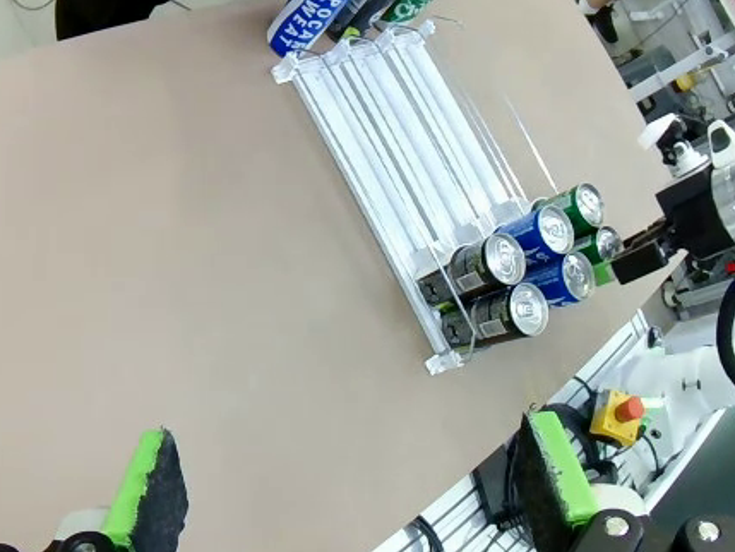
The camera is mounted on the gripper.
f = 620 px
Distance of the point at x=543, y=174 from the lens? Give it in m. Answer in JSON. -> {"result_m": 0.857}
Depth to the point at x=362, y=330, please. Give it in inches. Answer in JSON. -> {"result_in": 25.1}
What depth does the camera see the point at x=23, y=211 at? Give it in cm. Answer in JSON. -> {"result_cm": 48.6}
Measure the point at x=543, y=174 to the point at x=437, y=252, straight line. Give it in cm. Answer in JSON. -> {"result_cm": 26.2}
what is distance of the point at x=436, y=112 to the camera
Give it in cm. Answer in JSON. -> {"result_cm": 76.2}
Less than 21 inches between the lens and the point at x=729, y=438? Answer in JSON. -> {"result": false}
